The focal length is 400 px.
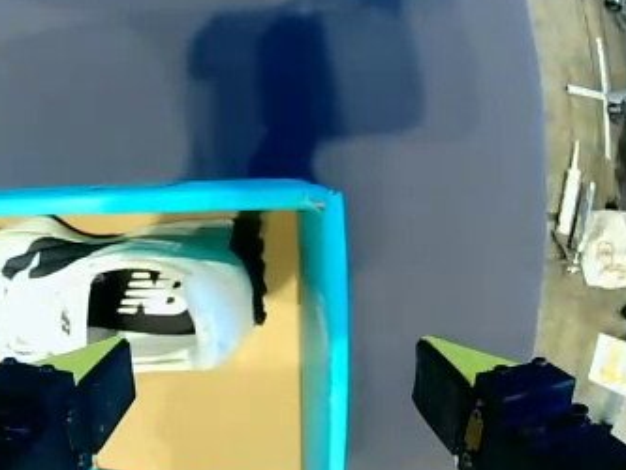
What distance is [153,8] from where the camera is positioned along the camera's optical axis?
0.265 metres

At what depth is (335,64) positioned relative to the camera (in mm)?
292

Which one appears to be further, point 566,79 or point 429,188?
point 566,79

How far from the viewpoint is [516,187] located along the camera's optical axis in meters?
0.328

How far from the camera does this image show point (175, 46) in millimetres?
273

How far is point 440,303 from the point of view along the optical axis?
33.6 centimetres

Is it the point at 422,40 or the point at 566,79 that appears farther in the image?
the point at 566,79

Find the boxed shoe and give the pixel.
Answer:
(91, 292)

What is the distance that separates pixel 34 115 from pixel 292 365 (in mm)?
307

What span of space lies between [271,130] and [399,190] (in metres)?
0.112

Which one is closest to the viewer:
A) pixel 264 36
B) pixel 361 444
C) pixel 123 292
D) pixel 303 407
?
pixel 123 292

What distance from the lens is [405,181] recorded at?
0.313m

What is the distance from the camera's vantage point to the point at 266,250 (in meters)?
0.305

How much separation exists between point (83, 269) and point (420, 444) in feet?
1.158

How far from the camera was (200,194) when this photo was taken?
0.159 meters

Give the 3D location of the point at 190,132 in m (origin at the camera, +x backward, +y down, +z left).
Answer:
(-0.286, -0.078, 0.093)

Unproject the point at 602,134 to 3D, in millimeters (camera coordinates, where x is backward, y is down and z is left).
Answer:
(-1188, -342, -1118)

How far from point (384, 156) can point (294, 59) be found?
0.105 meters
